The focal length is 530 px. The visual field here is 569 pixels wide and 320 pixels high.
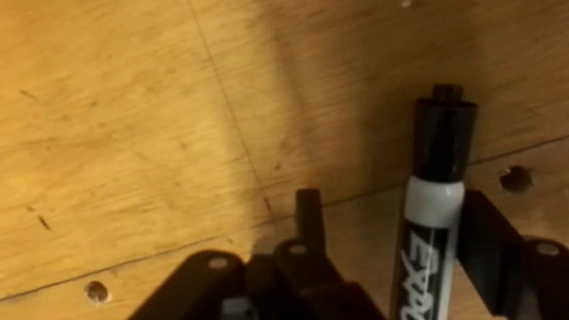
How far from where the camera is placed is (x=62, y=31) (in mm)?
186

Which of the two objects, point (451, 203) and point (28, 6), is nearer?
point (451, 203)

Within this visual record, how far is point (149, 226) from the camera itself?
198 millimetres

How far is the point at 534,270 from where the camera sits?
11.4 centimetres

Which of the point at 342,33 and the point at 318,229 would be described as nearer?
the point at 318,229

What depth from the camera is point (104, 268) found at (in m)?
0.207

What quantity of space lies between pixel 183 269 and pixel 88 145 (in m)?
0.096

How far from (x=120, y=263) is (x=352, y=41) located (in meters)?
0.121

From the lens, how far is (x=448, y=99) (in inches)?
6.07

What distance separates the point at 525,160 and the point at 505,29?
41 mm

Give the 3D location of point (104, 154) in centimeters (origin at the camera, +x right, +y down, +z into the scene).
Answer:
(-6.6, -0.2, 19.4)

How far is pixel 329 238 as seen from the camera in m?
0.183

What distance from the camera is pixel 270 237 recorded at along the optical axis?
0.188m

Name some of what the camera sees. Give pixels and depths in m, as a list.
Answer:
- marker [432,213]: 0.153 m

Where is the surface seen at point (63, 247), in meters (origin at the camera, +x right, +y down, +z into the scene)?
(-0.086, 0.034, 0.208)

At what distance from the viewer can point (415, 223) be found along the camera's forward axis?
0.156 m

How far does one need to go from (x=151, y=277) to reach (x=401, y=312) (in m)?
0.096
